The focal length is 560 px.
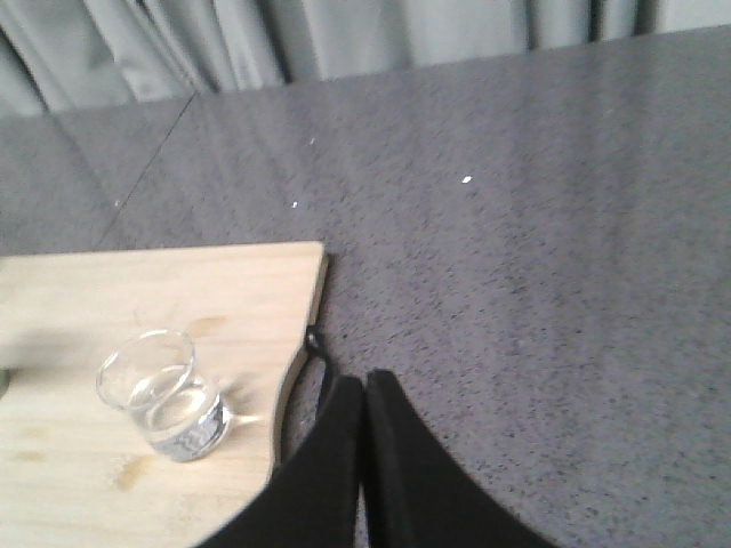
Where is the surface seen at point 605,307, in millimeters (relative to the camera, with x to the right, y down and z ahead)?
(148, 29, 352)

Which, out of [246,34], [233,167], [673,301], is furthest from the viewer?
[246,34]

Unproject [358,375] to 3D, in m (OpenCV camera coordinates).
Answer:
(-0.007, 0.070, 0.346)

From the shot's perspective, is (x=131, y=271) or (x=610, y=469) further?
(x=131, y=271)

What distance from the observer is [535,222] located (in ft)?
1.384

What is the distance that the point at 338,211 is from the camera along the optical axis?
47.2 cm

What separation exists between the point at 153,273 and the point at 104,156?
26.2cm

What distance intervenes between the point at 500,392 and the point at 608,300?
0.320 ft

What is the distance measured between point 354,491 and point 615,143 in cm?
47.3

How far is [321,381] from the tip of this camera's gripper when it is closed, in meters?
0.236

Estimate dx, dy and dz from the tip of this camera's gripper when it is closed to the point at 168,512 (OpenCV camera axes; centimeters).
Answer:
(-10.2, 9.4, 16.6)

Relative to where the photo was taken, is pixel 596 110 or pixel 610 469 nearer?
pixel 610 469

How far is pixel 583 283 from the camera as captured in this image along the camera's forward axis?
1.215 feet

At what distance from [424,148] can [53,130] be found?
18.84 inches

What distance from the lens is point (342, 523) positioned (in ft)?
0.217

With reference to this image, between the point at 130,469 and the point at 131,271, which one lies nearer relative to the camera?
the point at 130,469

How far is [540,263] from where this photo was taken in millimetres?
390

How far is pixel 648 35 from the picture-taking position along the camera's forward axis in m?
0.613

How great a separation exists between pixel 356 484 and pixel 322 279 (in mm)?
326

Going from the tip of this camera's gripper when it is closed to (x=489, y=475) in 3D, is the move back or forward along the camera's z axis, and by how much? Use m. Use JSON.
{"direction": "forward", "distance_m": 0.170}

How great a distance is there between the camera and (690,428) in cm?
28.8

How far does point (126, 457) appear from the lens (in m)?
0.311

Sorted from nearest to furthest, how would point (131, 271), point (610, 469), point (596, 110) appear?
point (610, 469) < point (131, 271) < point (596, 110)

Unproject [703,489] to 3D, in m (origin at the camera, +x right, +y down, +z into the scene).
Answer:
(0.157, 0.107, 0.266)

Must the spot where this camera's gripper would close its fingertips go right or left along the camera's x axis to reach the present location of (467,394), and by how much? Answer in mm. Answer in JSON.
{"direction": "right", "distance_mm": 56}

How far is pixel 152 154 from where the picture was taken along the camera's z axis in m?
0.605

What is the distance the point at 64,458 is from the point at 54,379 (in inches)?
2.60
